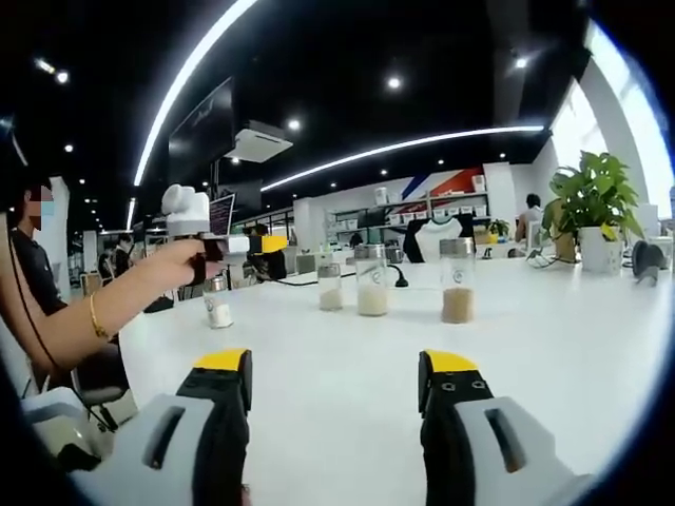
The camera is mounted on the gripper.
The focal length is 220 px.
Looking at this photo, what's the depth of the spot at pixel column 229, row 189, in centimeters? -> Approx. 194.6 cm
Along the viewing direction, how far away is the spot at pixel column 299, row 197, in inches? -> Approx. 224.6 in
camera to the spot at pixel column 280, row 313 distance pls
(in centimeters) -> Approx. 43.2 cm
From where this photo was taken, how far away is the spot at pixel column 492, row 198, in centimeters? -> Approx. 382.7 cm
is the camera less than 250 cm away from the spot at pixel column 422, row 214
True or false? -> False
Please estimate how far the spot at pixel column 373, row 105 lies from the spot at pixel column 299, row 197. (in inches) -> Approx. 133.5 in
